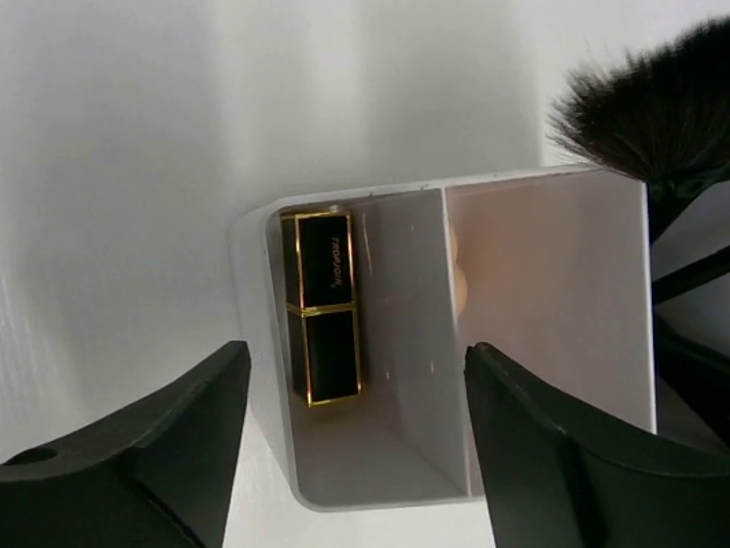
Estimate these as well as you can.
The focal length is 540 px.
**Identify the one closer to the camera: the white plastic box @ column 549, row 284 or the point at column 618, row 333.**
The point at column 618, row 333.

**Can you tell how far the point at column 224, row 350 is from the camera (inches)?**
Approx. 5.4 in.

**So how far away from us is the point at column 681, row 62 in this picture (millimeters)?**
Approx. 106 mm.

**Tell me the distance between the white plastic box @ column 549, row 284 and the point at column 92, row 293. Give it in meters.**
Approx. 0.164 m.

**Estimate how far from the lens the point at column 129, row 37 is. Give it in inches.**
Approx. 7.8 in.

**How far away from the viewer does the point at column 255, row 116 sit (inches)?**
Approx. 8.6 in.

